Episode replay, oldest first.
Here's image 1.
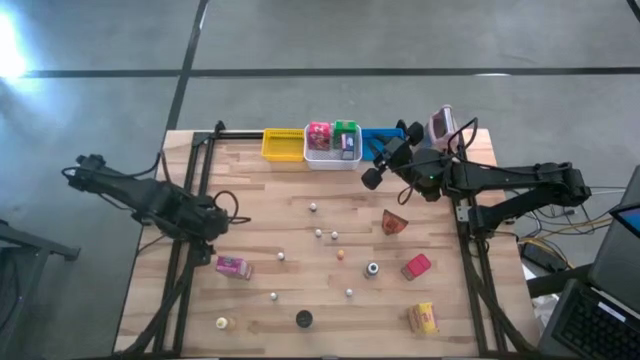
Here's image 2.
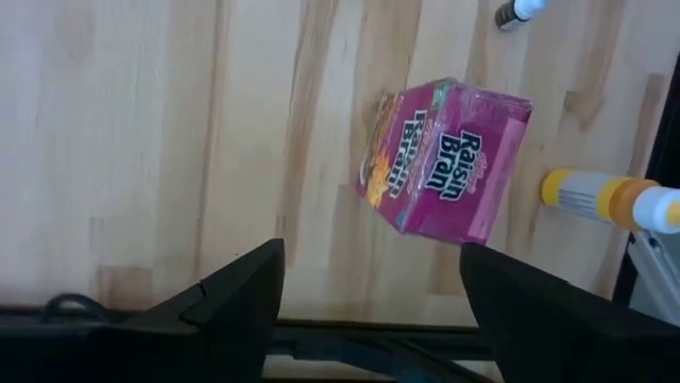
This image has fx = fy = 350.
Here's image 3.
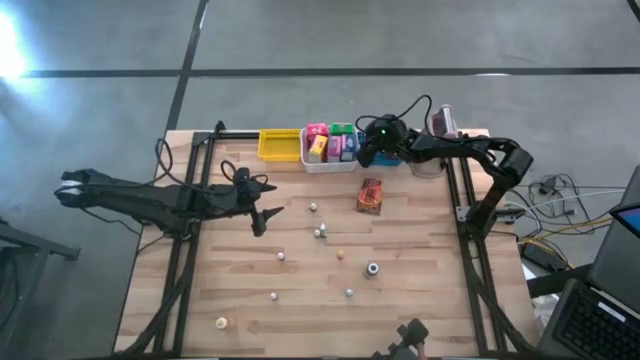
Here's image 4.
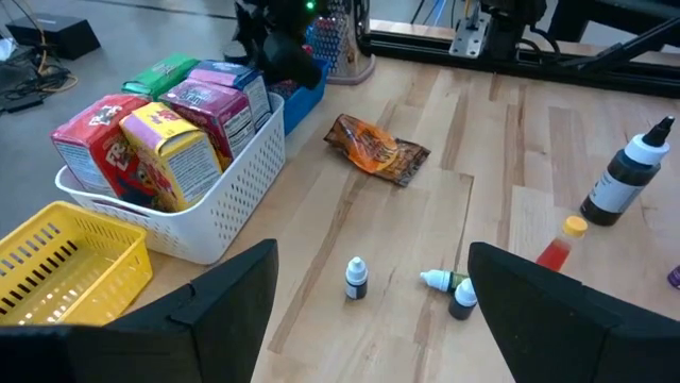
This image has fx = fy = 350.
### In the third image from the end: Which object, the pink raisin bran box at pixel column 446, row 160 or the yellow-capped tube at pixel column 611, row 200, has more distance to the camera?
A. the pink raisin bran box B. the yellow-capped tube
B

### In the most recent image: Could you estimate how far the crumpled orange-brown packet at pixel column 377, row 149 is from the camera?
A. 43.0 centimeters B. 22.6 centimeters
A

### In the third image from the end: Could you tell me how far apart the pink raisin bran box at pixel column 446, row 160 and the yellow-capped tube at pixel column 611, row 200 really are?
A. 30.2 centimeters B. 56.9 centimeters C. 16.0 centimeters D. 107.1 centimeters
C

